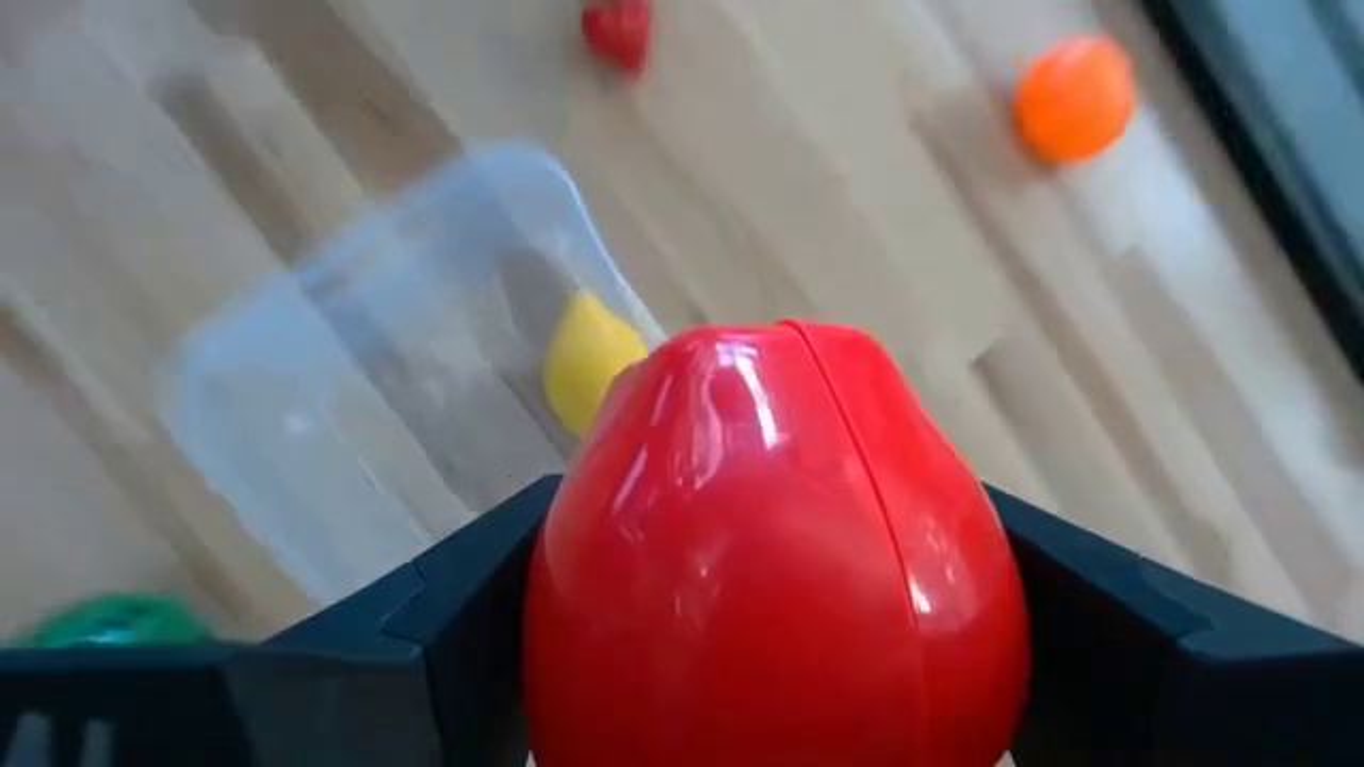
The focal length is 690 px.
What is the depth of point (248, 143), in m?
0.272
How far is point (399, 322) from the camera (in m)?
0.284
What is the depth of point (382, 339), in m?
0.283
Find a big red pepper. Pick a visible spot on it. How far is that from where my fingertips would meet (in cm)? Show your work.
Where the fingertips would meet: at (755, 503), depth: about 10.9 cm
Big red pepper: at (778, 559), depth: about 6.6 cm
Ahead = object depth - fingertip depth = 6.6 - 10.9 = -4.3 cm
Right of the fingertips: about -0.2 cm
Down from the fingertips: about -0.2 cm
Total distance = sqrt(ahead^2 + right^2 + down^2) = sqrt((-4.3)^2 + (-0.2)^2 + (-0.2)^2) = 4.3 cm
